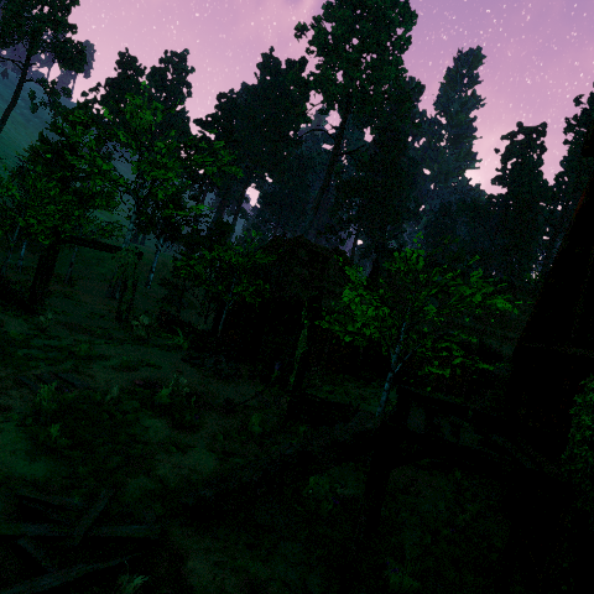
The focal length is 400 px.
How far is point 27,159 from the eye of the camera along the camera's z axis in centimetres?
3216

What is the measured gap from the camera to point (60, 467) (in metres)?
6.68

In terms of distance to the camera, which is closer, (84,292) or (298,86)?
(84,292)

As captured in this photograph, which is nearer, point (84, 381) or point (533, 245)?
point (84, 381)

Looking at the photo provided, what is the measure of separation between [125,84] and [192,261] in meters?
47.5

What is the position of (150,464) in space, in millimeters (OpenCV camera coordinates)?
(-2498, 2888, 7187)

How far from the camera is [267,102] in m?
62.2

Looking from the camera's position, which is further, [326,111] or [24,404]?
[326,111]

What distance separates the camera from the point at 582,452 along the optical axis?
490cm

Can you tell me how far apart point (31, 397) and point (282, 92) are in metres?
65.2

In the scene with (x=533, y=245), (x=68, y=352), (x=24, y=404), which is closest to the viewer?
(x=24, y=404)

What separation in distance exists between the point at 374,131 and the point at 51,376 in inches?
2411

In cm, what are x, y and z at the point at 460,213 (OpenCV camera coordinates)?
(2657, -1353, 6137)

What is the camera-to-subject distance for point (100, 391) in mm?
9115

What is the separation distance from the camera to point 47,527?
510cm

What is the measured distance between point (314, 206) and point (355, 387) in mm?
44244

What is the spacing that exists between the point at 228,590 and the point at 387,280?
20349 mm

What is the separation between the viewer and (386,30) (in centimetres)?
5491

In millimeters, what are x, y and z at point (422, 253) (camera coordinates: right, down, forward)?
(3021, -1059, 9186)

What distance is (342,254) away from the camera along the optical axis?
21.5 metres

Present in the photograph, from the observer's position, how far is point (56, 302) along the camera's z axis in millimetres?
20276

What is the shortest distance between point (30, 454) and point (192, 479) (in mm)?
2596

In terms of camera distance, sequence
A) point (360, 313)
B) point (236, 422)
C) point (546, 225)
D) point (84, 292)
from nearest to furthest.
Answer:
point (360, 313)
point (236, 422)
point (84, 292)
point (546, 225)
